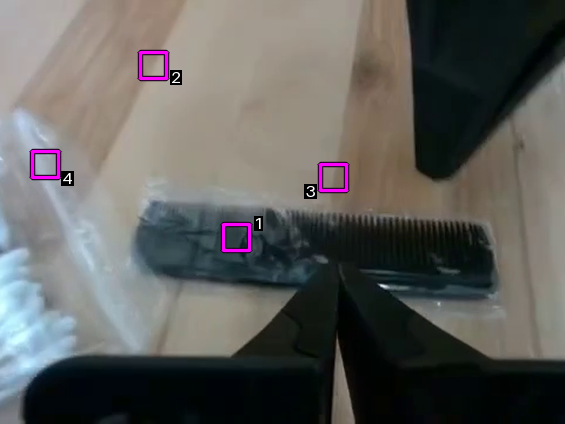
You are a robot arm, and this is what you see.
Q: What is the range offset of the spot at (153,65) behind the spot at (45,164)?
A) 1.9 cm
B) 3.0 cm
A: B
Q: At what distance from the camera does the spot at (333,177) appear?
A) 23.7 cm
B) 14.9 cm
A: B
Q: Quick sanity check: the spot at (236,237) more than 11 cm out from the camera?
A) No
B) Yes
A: B
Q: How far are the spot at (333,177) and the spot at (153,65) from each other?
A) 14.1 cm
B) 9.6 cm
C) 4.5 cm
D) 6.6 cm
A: B
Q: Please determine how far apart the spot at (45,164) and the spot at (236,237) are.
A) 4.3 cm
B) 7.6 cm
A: B
